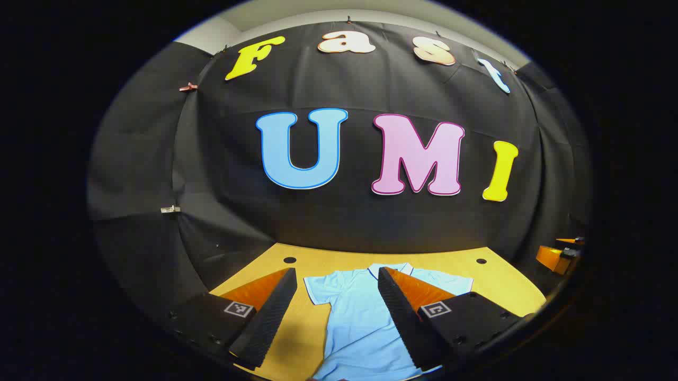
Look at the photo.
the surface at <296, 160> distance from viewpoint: 563 mm
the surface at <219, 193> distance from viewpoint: 609 mm
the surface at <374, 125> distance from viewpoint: 515 mm
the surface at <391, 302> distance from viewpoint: 101 mm
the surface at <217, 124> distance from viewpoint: 541 mm
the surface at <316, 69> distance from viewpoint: 481 mm
